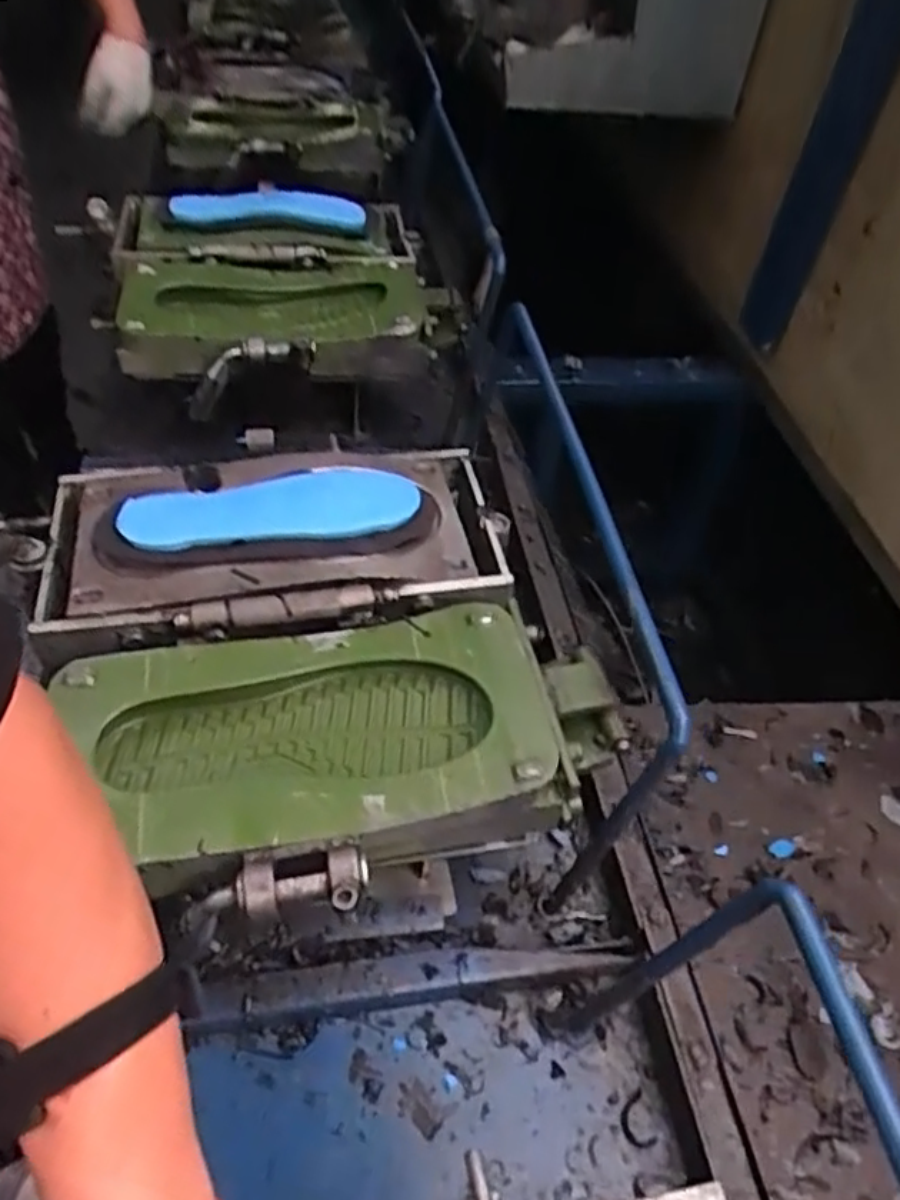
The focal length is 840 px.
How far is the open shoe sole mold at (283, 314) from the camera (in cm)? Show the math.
Edges: (91, 318), (462, 316)
Actual size ≈ 43.1 cm
Apparent size = √((462 − 91)² + (318 − 316)²) = 371 px
Distance from the camera = focal length × actual size / apparent size = 840 × 43.1 / 371 = 97.6 cm
